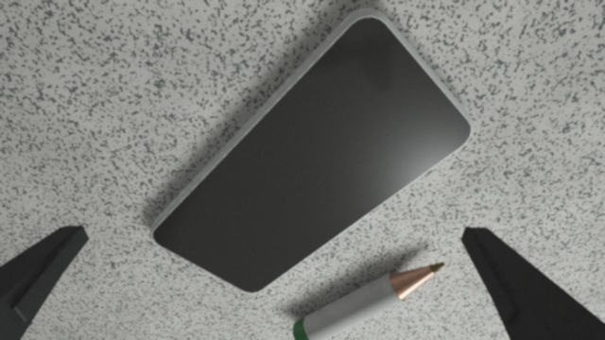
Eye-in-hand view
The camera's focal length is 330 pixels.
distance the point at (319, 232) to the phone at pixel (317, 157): 46 mm.
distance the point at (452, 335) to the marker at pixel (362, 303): 95 mm.
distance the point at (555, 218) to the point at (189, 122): 195 mm.
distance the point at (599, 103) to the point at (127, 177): 217 mm.
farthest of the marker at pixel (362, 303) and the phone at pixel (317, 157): The marker.
